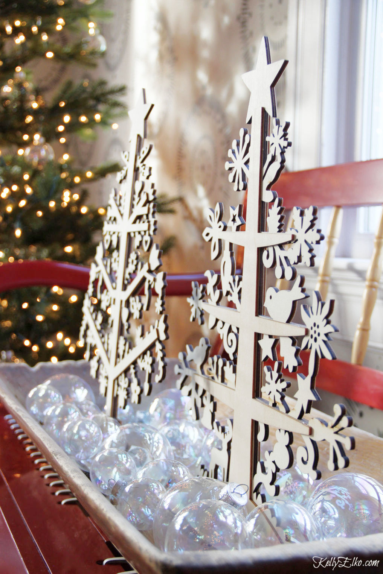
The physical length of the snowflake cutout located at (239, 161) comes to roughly 5.7 cm.
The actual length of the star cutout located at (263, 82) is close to 7.4 cm.
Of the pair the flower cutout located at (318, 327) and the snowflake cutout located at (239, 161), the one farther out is the snowflake cutout.
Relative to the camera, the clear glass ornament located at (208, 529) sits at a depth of 54.3 cm.
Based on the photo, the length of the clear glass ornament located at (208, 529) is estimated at 5.4 cm.
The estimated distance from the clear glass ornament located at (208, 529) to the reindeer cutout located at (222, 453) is 18.1 cm.
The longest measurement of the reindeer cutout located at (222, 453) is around 5.4 cm.
